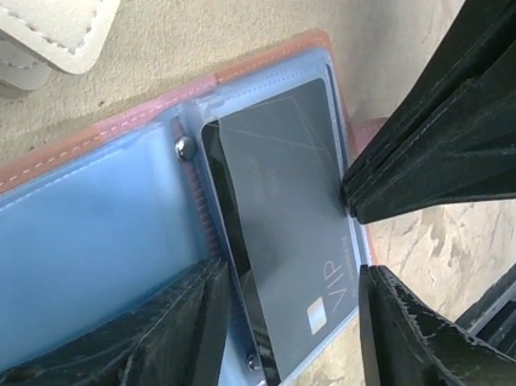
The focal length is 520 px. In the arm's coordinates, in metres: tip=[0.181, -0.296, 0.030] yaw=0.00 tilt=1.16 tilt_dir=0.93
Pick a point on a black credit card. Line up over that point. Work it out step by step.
Black credit card: pixel (270, 144)
Where the gripper would land: (263, 268)
Error right in the image ~ 0.000 m
Error up in the image ~ 0.037 m
Image right, in the arm's axes = (cos(yaw), sin(yaw)) = (cos(0.00), sin(0.00)) = (1.000, 0.000)
Image up, in the arm's axes = (-sin(yaw), cos(yaw)) = (0.000, 1.000)
Move = error right * image right + error up * image up = 0.000 * (1.000, 0.000) + 0.037 * (0.000, 1.000) = (0.000, 0.037) m
Goal = tip + move = (0.181, -0.296) + (0.000, 0.037) = (0.181, -0.259) m
Distance to move = sqrt(0.000**2 + 0.037**2) = 0.037 m
Lined up before the move (within 0.02 m)? 0.037 >= 0.02, so no
